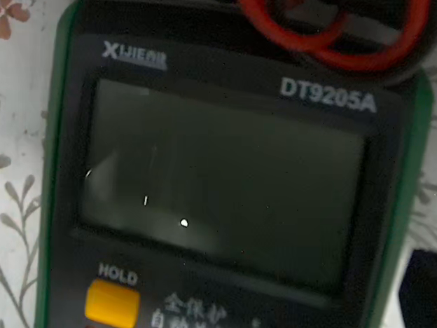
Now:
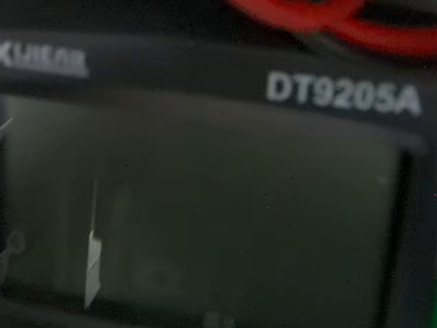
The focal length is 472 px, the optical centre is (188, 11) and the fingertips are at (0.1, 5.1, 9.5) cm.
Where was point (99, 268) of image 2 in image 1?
[151, 212]
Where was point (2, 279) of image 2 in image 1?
[81, 214]
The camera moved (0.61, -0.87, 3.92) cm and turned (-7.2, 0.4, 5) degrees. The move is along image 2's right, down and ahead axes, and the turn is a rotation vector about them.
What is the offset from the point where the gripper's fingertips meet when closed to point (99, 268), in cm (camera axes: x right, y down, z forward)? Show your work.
Match in image 1: (151, 212)
Lens distortion: small
With the camera's turn undone = (151, 212) rotated by (7.2, -0.4, -5) degrees = (164, 148)
Shift in y = 148 − 268 = -120 px
Pixels from centre = 148 − 11 = 137 px
Depth = (focal length × move down − pixels from centre × move ahead) / shift = (472 × (-0.87) − 137 × 3.92) / (-120) = (-410.64 − 537.04) / (-120) = -947.68 / (-120) = 7.9 cm
Right of the camera ≈ -1.5 cm
Down from the camera ≈ 4.0 cm
Offset = (right, down, depth) − fingertips = (-1.5, 4.0, 7.9) − (0.1, 5.1, 9.5) = (-1.6, -1.1, -1.6) cm
Between the fingers? maybe
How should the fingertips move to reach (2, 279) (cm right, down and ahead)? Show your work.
Match in image 1: (81, 214)
Lens distortion: small
With the camera's turn undone = (81, 214) rotated by (7.2, -0.4, -5) degrees = (97, 155)
Shift in y = 155 − 279 = -124 px
Pixels from centre = 155 − 11 = 144 px
Depth = (focal length × move down − pixels from centre × move ahead) / shift = (472 × (-0.87) − 144 × 3.92) / (-124) = (-410.64 − 564.48) / (-124) = -975.12 / (-124) = 7.9 cm
Right of the camera ≈ -3.1 cm
Down from the camera ≈ 4.2 cm
Offset = (right, down, depth) − fingertips = (-3.1, 4.2, 7.9) − (0.1, 5.1, 9.5) = (-3.2, -0.9, -1.6) cm
Between the fingers? maybe
